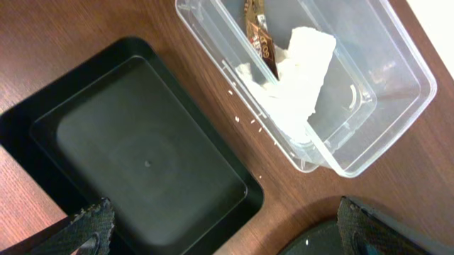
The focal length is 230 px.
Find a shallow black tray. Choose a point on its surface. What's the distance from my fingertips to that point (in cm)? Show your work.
Where the fingertips would meet: at (225, 209), depth ≈ 9.5 cm
Shallow black tray: at (111, 137), depth ≈ 29.8 cm
Forward = object depth − fingertip depth = 29.8 − 9.5 = 20.3 cm
Right of the fingertips ≈ -15.0 cm
Down from the fingertips ≈ -2.2 cm
Distance = √(forward² + right² + down²) = √(20.3² + (-15.0)² + (-2.2)²) = 25.3 cm
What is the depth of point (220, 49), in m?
0.326
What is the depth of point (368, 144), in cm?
28.6
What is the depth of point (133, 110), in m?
0.305
